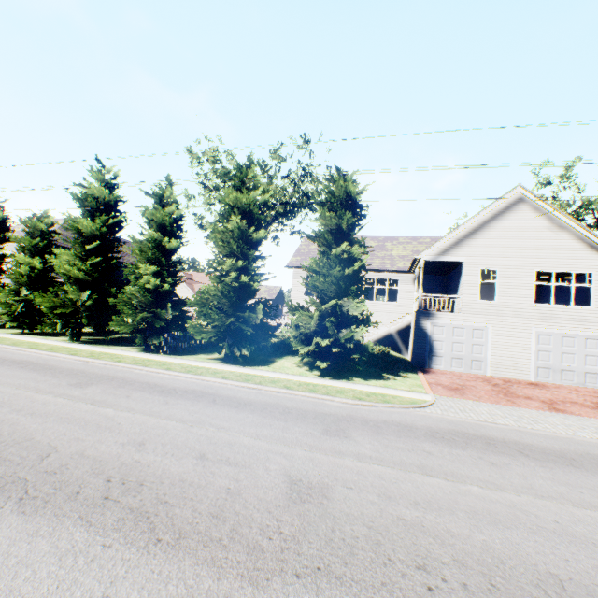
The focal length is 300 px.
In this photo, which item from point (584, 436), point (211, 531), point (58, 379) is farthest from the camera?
point (58, 379)

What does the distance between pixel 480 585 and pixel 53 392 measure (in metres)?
10.1

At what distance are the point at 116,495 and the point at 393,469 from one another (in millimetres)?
4528

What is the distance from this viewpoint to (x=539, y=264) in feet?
56.6

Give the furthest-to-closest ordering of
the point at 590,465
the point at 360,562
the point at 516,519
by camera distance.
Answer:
the point at 590,465 > the point at 516,519 > the point at 360,562

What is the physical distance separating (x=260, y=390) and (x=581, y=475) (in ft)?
28.4

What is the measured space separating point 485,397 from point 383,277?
13.0 meters

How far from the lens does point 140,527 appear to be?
3.49 meters

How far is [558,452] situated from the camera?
284 inches

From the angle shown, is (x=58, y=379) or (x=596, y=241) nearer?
(x=58, y=379)

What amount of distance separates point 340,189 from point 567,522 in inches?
542

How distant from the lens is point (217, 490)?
14.4 ft

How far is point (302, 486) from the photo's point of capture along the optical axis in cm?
471

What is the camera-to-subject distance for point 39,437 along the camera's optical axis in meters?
5.50

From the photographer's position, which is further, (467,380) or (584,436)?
(467,380)

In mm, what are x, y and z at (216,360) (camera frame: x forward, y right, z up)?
(17094, -4727, -3499)

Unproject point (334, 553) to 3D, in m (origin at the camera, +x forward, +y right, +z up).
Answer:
(3.40, 0.41, -2.89)

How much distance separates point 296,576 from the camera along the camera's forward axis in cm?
304

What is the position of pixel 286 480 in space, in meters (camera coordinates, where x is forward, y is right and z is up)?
(4.83, -0.20, -2.94)

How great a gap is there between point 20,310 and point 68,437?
67.4ft

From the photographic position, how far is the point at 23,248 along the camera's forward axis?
69.9 feet

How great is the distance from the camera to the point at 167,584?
2.81 meters

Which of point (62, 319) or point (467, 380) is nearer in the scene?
point (467, 380)
